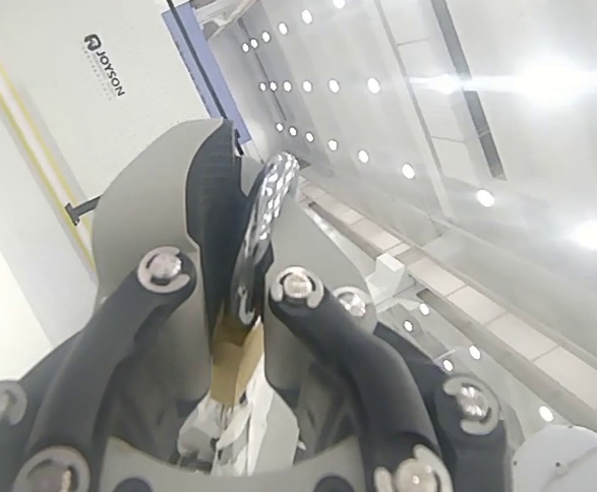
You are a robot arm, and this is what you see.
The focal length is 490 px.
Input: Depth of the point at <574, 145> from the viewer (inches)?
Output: 178.9 inches, roughly.
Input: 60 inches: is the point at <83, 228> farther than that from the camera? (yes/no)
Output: Yes.
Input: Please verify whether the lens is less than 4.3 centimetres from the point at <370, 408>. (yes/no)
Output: No.
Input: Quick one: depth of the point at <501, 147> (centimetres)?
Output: I'd estimate 526.7 centimetres.
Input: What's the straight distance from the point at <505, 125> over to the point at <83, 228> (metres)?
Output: Straight line: 4.218 metres.
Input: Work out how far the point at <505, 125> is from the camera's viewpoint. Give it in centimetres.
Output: The depth is 505.9 centimetres.
